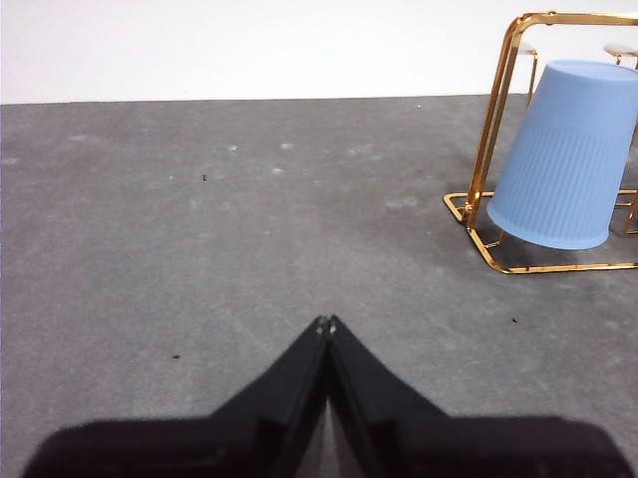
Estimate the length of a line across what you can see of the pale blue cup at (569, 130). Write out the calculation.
Actual size ≈ 11.7 cm
Opposite edges: (542, 244), (587, 61)
Size in pixels = √((587 − 542)² + (244 − 61)²) = 188 px
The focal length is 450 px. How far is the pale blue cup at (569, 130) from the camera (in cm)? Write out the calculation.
Depth = focal length × actual size ÷ size in pixels = 450 × 11.7 ÷ 188 = 28.0 cm
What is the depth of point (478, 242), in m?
0.38
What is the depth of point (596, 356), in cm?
28.2
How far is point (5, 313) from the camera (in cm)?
29.9
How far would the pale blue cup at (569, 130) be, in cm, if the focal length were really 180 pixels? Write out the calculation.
Depth = focal length × actual size ÷ size in pixels = 180 × 11.7 ÷ 188 = 11.2 cm
